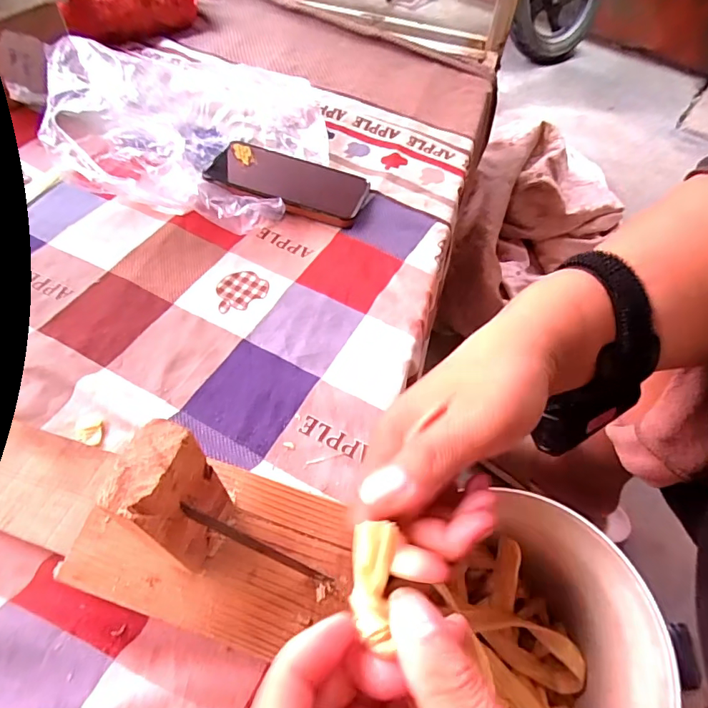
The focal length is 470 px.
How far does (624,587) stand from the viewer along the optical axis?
425 millimetres

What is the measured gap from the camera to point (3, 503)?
0.29 m

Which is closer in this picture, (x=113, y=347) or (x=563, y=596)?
(x=113, y=347)

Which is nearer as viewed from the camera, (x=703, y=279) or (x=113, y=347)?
(x=703, y=279)

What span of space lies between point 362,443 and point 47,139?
0.38 meters

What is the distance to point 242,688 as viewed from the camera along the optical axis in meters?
0.25

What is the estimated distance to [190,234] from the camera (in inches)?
17.61

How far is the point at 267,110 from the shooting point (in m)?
0.54

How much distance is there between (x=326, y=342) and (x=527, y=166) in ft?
2.33

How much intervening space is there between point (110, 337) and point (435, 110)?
0.49m

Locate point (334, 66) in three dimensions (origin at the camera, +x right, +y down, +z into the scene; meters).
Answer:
(-0.028, -0.407, 0.667)

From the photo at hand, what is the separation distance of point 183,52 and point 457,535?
28.80 inches

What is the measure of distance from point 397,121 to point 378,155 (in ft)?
0.26

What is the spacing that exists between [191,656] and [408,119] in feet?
1.96

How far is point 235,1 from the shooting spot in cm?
73.2

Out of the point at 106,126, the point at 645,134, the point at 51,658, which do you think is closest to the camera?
the point at 51,658

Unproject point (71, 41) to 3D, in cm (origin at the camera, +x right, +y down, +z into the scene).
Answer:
(-29.3, -32.4, 48.8)

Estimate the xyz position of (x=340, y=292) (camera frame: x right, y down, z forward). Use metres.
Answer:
(-0.013, -0.056, 0.424)

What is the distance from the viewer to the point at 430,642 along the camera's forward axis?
146 mm

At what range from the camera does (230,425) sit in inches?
13.56

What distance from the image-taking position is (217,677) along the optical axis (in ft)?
0.83

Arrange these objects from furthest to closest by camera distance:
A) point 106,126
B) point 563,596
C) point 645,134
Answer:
1. point 645,134
2. point 563,596
3. point 106,126
